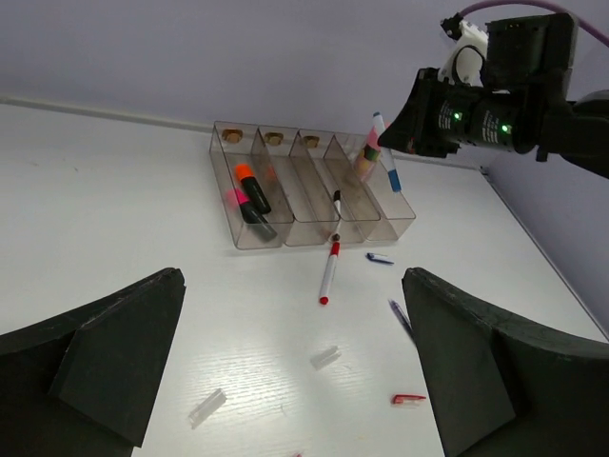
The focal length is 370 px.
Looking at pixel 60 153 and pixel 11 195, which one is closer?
pixel 11 195

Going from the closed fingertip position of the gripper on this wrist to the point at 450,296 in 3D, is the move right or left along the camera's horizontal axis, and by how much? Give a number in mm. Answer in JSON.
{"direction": "right", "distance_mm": 47}

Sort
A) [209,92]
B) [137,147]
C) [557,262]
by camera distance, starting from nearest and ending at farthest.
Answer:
[137,147], [209,92], [557,262]

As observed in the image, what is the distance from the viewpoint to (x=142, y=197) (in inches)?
21.57

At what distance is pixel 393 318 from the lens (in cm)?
56.2

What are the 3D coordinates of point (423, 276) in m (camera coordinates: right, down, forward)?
(0.041, 0.015, 0.130)

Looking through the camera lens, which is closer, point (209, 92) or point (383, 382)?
point (383, 382)

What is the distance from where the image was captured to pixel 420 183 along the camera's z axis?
84.5 centimetres

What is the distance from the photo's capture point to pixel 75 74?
607mm

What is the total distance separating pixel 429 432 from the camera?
0.46 m

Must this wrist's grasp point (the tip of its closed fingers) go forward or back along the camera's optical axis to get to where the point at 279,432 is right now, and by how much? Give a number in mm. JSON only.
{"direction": "forward", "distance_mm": 254}

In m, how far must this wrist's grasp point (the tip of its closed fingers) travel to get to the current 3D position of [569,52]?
0.33

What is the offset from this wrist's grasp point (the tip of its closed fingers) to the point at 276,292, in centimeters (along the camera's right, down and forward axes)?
(-3.7, 6.6, 37.2)

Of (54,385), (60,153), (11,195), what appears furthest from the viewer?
(60,153)

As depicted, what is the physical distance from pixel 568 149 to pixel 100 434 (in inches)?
14.87

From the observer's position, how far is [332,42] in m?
0.67

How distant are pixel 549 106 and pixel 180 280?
1.126ft

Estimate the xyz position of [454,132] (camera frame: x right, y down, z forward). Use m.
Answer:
(0.160, -0.110, 0.403)

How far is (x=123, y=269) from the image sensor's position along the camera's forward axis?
464 mm

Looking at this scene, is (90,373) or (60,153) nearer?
(90,373)

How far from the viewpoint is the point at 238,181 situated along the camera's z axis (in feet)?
2.11

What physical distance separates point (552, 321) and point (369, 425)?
459 millimetres

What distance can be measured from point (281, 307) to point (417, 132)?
11.14 inches

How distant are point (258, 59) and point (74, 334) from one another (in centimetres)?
66.8

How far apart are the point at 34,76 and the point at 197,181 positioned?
311 mm

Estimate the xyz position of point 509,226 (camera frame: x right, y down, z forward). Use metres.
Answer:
(0.470, -0.018, 0.859)

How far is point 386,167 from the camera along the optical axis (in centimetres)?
52.0
